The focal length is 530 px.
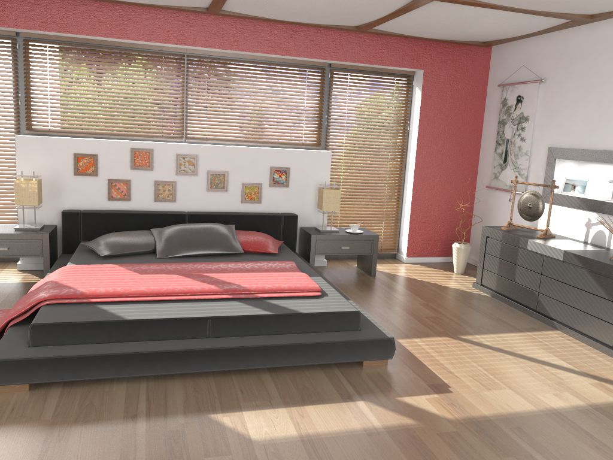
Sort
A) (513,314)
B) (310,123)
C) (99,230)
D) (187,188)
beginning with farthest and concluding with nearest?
(310,123) → (187,188) → (99,230) → (513,314)

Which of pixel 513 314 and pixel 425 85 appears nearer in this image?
pixel 513 314

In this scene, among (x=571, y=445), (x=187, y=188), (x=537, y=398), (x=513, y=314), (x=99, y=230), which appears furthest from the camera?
(x=187, y=188)

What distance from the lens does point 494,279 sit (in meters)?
4.84

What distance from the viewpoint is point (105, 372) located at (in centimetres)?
274

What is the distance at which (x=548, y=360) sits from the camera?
3.45 metres

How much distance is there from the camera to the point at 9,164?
493 centimetres

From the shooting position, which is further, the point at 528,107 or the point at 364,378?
the point at 528,107

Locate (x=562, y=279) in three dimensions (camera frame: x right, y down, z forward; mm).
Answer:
(1946, 375, 4036)

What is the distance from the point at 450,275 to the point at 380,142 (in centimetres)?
164

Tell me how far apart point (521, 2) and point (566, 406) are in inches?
105

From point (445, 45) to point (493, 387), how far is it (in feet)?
12.8

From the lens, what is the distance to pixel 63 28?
4636 mm

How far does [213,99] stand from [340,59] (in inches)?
53.0

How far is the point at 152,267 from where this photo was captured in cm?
385

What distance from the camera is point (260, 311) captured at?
3137 mm

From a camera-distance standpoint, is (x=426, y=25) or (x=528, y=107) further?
(x=528, y=107)

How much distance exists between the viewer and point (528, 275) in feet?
14.4

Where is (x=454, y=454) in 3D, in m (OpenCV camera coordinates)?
(0.65, 0.99, 2.35)

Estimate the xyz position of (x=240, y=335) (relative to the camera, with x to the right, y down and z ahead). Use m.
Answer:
(-0.38, 0.61, 3.07)

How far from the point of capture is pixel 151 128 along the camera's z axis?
16.9 feet

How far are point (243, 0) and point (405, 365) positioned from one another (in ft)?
9.79

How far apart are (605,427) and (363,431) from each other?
1237 mm
